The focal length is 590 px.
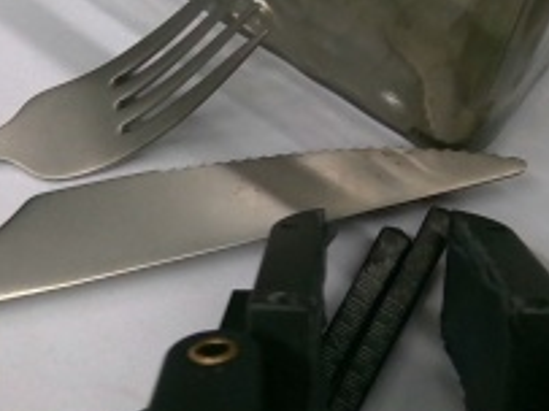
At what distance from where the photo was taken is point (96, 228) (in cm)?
11.4

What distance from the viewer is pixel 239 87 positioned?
0.129 metres

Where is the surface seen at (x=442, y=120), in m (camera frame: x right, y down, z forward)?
(0.031, -0.016, 0.106)

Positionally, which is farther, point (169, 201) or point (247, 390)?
point (169, 201)

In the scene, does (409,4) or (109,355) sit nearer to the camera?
(409,4)

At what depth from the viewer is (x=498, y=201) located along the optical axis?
11.3cm

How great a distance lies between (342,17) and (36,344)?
0.268 ft

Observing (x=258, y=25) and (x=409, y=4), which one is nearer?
(x=409, y=4)

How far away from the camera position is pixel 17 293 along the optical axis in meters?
0.112

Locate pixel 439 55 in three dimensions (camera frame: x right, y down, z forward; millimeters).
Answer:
(27, -24, 92)

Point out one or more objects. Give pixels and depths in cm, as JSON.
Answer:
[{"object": "black stick", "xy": [382, 325], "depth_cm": 10.1}, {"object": "knife", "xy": [160, 223], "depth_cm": 11.2}]

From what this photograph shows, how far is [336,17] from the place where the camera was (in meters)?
0.102

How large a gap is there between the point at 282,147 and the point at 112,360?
0.053 meters

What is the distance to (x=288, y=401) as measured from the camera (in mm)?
72

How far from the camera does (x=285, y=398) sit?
72 millimetres

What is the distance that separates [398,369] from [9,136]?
9.3 cm

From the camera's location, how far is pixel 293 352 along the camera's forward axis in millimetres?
71

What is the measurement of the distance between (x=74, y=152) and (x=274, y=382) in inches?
2.88
